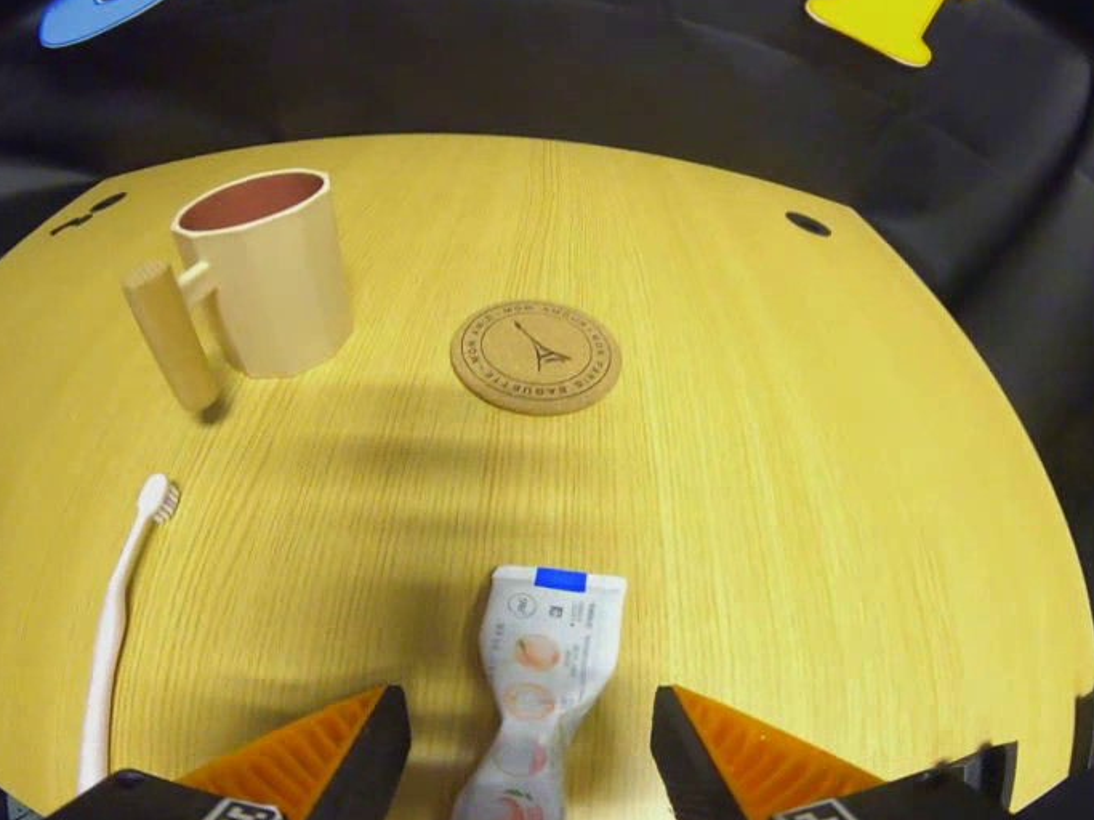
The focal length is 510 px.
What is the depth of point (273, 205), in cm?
20.8
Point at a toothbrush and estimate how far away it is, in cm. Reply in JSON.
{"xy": [162, 495], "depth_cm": 18.2}
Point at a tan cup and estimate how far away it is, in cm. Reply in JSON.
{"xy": [253, 231], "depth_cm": 16.4}
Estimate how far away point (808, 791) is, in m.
0.076
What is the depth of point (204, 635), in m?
0.162
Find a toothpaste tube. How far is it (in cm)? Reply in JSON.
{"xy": [553, 607], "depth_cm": 16.3}
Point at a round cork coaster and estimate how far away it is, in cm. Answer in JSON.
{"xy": [532, 351], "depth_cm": 26.9}
